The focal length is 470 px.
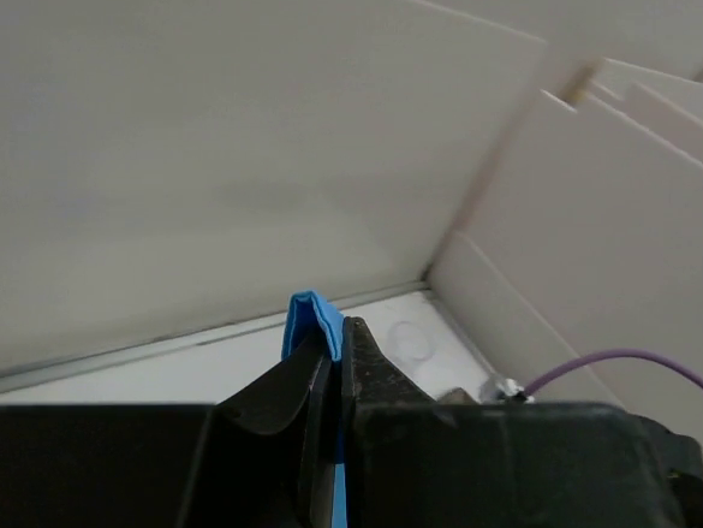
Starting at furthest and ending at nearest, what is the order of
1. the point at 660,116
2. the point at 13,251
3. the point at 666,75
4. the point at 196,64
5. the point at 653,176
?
1. the point at 666,75
2. the point at 660,116
3. the point at 653,176
4. the point at 13,251
5. the point at 196,64

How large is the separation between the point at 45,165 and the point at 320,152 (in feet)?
1.097

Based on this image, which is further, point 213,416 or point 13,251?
point 13,251

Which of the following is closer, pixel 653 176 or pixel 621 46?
pixel 653 176

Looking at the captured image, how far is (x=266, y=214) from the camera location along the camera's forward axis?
69.9cm

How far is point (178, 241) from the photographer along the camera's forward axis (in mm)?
645

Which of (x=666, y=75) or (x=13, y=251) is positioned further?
(x=666, y=75)

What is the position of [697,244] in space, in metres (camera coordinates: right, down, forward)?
(0.518, -0.029, 0.688)

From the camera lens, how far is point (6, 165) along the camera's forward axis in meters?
0.461

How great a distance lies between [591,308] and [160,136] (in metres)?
0.742

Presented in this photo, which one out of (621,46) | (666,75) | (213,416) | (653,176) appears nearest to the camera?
(213,416)

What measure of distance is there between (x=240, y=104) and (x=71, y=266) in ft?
0.949

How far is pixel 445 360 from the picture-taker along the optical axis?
944 mm

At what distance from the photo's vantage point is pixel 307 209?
29.17 inches

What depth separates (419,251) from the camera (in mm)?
1035

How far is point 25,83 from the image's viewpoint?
1.386ft

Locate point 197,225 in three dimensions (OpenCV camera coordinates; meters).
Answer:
(-0.210, -0.052, 0.644)

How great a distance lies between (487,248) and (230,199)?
22.41 inches

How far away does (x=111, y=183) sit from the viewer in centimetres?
53.2

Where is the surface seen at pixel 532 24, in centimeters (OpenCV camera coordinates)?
(28.2, -37.1, 72.5)

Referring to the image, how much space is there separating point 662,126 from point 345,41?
1.886 ft

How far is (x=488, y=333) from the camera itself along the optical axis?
1007 millimetres

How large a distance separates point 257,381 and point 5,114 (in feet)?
1.570
